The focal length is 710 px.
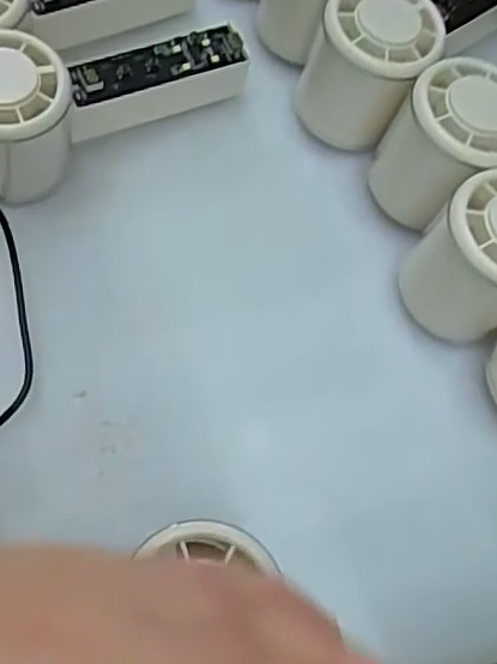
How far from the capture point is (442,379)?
0.331 m

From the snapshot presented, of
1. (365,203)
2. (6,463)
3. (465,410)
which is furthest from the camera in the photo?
(365,203)

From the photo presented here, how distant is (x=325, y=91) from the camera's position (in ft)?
1.179

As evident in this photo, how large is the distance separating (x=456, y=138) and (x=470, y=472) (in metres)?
0.145

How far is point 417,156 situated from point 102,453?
0.632 ft

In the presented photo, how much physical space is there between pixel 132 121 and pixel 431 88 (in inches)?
5.63

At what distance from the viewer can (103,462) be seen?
1.002 ft

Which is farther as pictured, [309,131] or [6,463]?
[309,131]

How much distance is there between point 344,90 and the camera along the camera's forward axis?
0.354m

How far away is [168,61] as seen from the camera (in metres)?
0.355

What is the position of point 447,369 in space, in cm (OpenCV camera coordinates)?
(9.0, 1.8, 33.3)

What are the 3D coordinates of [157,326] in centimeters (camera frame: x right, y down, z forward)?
(-4.2, -0.2, 32.7)

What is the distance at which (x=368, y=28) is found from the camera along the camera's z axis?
33.7 centimetres

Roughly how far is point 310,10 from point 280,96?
1.72 inches

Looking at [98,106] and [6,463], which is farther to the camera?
[98,106]

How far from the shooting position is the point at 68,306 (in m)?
0.323

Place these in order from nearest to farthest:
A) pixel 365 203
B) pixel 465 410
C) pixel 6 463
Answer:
pixel 6 463 → pixel 465 410 → pixel 365 203

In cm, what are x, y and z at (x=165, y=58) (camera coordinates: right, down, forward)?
(-4.1, -13.3, 35.6)

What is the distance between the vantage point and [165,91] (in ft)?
1.164

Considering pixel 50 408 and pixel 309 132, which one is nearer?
pixel 50 408

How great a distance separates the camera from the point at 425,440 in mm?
321

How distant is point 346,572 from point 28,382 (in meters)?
0.163

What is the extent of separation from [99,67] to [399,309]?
181mm
